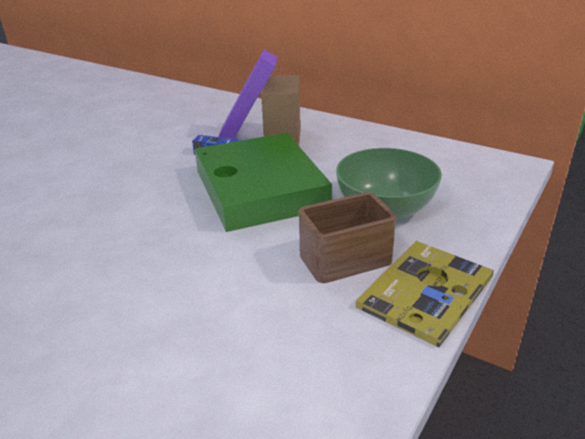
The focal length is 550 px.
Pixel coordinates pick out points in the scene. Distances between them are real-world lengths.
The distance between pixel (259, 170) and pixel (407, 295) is 31.1 cm.
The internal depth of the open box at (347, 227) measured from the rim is 6.2 cm.
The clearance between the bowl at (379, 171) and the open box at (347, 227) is 0.5 cm.
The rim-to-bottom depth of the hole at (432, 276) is 1.0 cm.
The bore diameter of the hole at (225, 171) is 3.6 cm.
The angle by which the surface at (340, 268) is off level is 90°.
